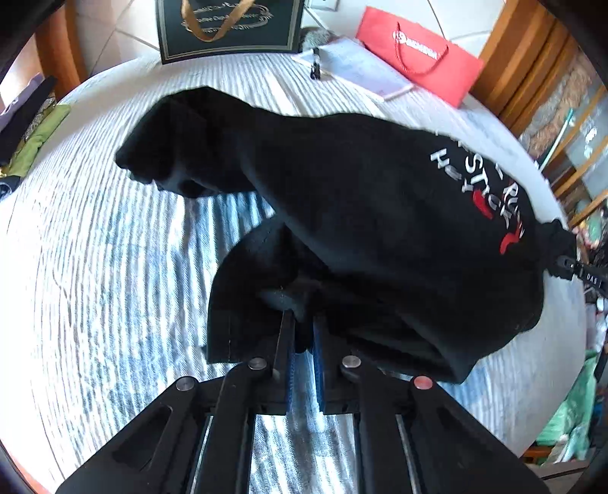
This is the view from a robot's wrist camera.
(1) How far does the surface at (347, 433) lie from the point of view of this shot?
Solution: Approx. 4.8 in.
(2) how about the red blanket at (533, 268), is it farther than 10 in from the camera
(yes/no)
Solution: No red blanket in view.
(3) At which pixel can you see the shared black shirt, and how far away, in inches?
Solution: (361, 212), 5.8 in
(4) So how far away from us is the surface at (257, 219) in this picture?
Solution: Approx. 6.8 in.
